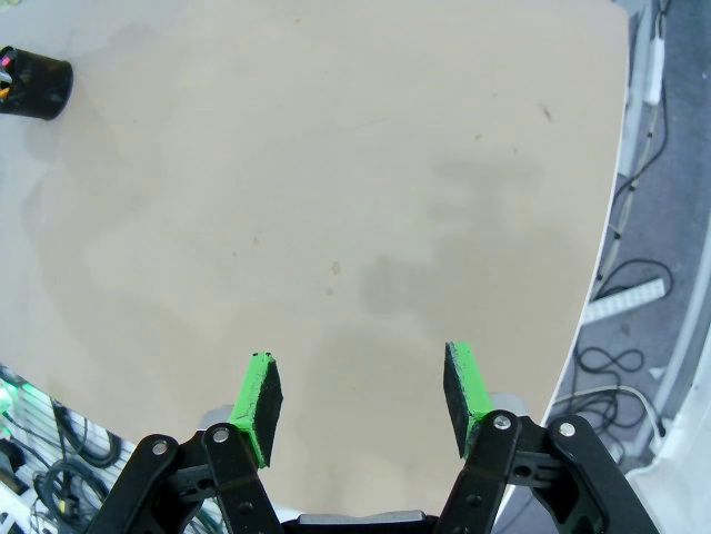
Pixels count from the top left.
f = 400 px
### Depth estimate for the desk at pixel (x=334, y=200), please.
33.9cm

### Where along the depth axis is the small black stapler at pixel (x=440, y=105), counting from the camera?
not in this picture

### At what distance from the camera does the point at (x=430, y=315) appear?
34.2cm

